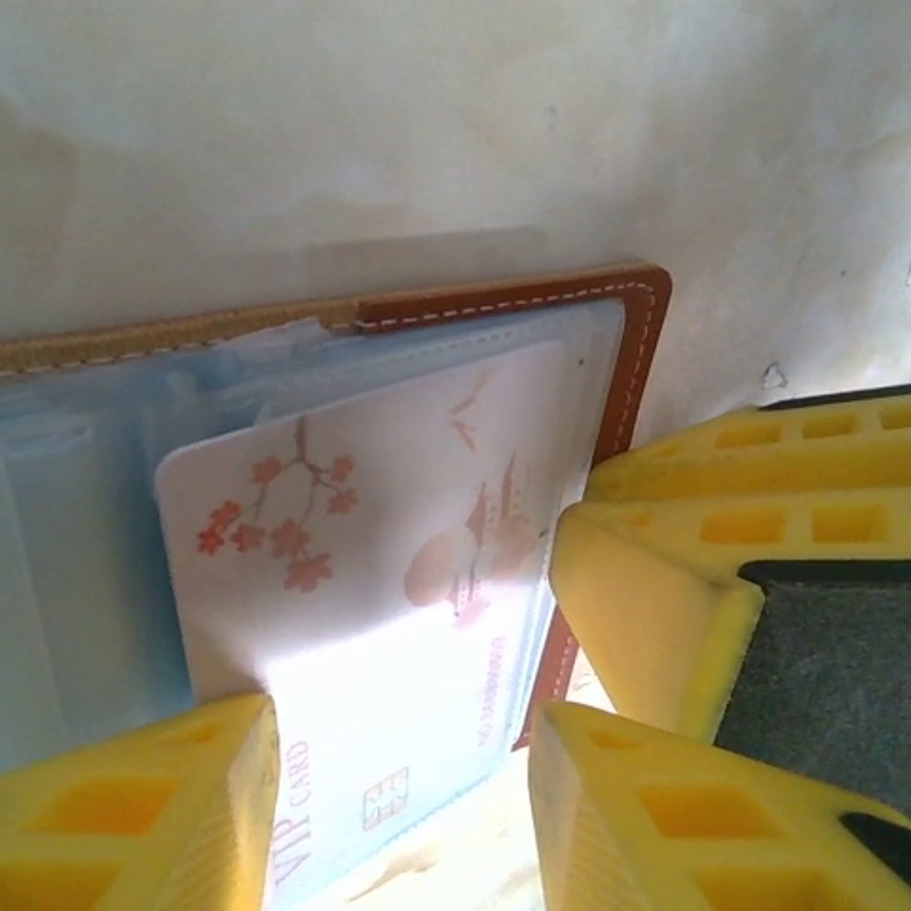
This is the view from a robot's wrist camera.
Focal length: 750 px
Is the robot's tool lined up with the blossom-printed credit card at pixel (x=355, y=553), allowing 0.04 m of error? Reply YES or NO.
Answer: YES.
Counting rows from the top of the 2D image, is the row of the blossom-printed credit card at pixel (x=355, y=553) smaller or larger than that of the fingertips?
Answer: Smaller.
